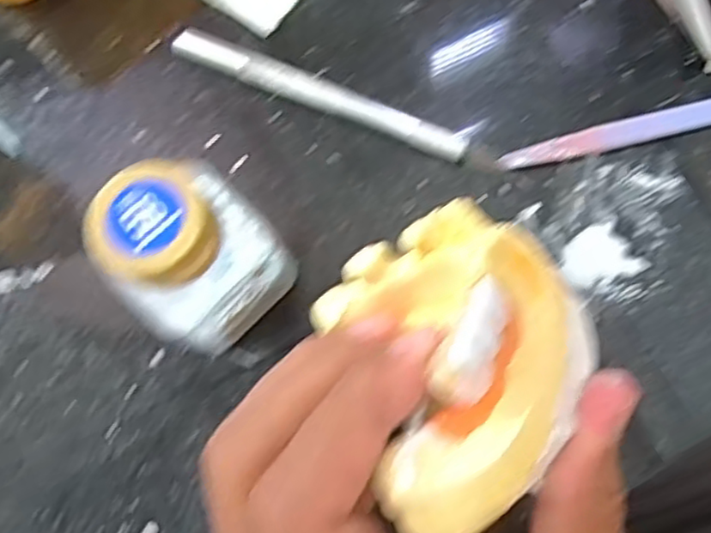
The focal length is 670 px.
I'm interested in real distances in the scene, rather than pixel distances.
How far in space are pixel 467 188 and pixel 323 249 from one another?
56 mm

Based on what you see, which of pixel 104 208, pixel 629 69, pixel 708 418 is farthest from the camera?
pixel 629 69

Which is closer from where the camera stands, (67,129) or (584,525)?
(584,525)

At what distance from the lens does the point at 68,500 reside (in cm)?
22.8

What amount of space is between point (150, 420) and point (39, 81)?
0.135 metres

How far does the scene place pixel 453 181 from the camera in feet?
0.790

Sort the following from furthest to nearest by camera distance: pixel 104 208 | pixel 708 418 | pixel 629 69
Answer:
pixel 629 69 → pixel 708 418 → pixel 104 208

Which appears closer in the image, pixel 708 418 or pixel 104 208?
pixel 104 208

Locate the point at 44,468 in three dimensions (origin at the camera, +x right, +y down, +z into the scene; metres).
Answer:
(-0.101, 0.065, 0.231)

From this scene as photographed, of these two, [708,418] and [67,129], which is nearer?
[708,418]

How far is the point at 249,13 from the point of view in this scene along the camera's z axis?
10.24 inches

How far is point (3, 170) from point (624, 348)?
23.1 cm

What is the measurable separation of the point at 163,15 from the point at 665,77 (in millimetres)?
196

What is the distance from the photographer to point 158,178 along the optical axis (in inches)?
6.77

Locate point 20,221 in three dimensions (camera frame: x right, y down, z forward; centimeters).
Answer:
(-11.9, -1.6, 25.0)

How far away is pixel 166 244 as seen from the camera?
0.555 ft

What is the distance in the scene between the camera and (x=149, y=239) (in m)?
0.171

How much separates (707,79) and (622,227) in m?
0.068

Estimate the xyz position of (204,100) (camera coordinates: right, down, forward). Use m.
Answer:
(-0.057, -0.063, 0.257)

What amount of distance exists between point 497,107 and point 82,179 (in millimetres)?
155

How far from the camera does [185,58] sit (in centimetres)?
25.8

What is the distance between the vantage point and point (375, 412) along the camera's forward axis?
0.407 feet

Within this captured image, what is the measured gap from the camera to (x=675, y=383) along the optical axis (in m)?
0.219
